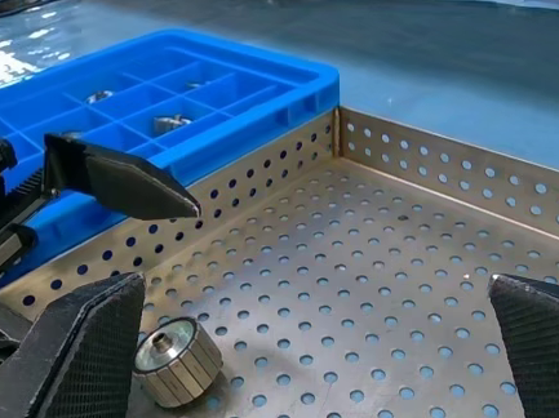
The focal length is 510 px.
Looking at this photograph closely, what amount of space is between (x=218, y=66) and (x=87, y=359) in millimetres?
393

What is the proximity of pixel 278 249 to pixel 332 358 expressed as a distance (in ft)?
0.278

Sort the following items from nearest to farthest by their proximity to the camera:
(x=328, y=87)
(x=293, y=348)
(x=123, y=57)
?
(x=293, y=348), (x=328, y=87), (x=123, y=57)

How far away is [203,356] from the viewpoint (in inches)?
8.21

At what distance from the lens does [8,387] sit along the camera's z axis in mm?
59

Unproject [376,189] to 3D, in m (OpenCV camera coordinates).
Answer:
(0.063, -0.012, 0.334)

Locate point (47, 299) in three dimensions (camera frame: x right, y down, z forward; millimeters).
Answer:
(-117, 46, 247)

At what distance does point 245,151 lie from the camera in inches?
12.43

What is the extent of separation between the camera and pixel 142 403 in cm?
21.3

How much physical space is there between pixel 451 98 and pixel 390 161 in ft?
0.421

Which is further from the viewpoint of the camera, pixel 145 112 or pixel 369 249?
pixel 145 112

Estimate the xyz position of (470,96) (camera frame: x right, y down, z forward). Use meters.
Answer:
(0.158, -0.093, 0.433)

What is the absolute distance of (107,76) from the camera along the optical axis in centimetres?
45.6

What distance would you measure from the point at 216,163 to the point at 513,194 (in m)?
0.169

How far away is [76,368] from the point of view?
66mm

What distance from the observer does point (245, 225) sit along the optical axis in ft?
1.041

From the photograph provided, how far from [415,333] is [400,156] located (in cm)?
13.8

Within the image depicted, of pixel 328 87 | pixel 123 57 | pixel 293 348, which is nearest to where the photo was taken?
pixel 293 348

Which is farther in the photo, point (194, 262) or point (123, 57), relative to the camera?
point (123, 57)

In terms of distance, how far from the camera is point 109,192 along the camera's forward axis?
0.199 metres

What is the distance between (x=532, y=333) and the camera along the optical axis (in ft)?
0.285

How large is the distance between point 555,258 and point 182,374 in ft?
0.637

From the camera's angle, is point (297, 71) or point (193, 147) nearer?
point (193, 147)
